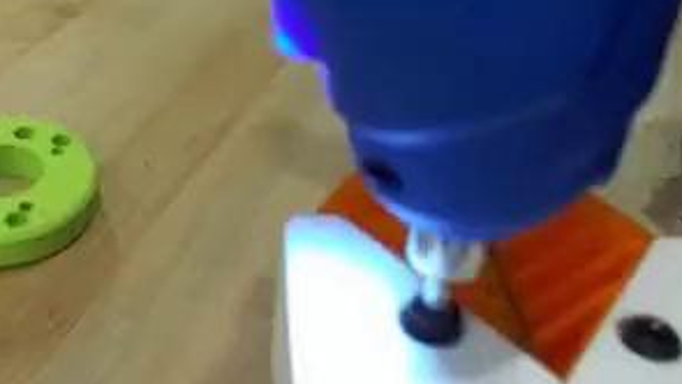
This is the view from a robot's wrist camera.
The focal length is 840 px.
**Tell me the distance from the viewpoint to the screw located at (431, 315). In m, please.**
Roughly 0.100 m from the viewpoint.

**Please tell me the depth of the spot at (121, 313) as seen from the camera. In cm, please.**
34.7 cm from the camera.

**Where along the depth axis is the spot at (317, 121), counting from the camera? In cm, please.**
Maybe 46.0 cm.

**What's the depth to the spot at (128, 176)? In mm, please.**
About 403 mm from the camera.

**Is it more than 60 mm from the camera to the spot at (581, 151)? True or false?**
True

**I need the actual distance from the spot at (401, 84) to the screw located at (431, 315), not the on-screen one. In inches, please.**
Best guess: 1.1 in.

